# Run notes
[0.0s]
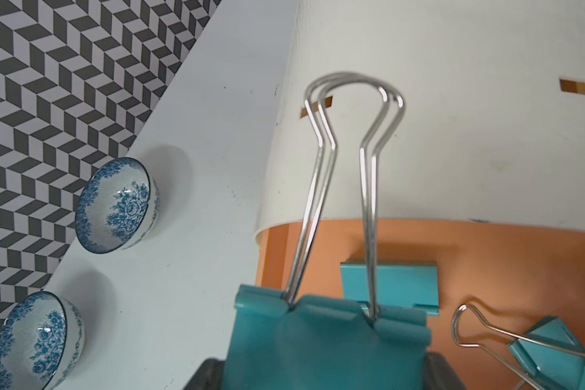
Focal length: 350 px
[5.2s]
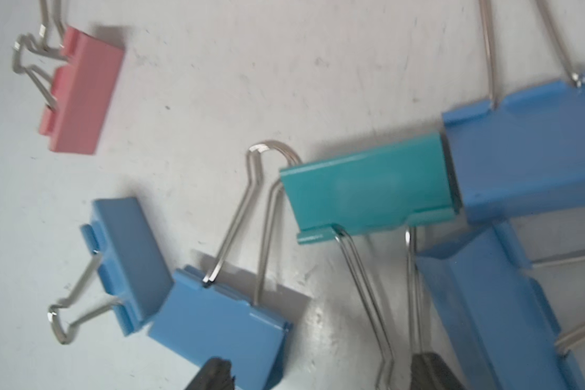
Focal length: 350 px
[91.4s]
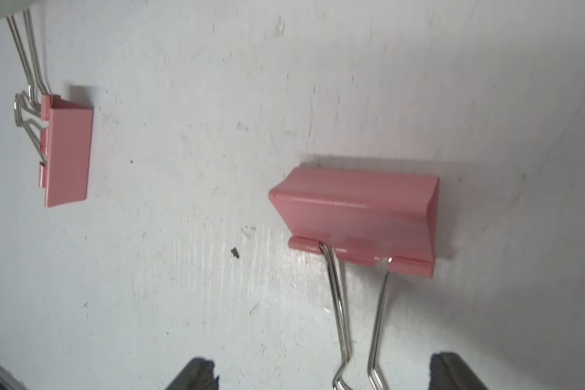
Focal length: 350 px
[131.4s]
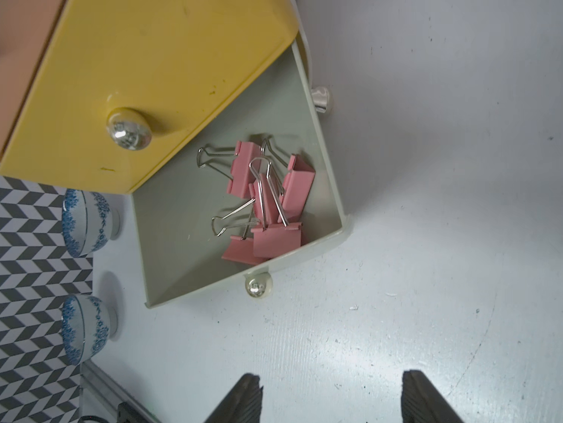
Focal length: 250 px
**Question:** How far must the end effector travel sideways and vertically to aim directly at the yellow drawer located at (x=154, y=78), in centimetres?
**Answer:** 8.9 left; 9.7 up

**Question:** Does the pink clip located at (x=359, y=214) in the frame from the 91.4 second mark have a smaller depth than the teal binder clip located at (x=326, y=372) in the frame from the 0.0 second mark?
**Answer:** Nope.

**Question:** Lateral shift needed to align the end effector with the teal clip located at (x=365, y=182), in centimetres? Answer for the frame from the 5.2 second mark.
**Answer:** 1.7 right

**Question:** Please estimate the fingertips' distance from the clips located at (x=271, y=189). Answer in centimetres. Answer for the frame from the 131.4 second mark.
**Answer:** 16.3

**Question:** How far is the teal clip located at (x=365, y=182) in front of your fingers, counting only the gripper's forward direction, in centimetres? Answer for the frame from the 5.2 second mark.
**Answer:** 2.9

